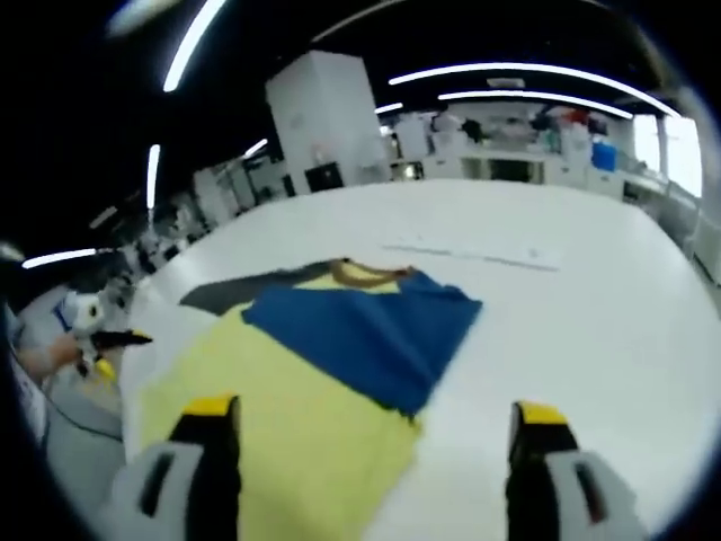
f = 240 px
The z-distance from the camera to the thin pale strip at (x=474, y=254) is thirty-four centimetres.
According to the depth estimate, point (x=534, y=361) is seventeen centimetres from the camera.
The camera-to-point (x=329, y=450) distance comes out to fifteen centimetres.
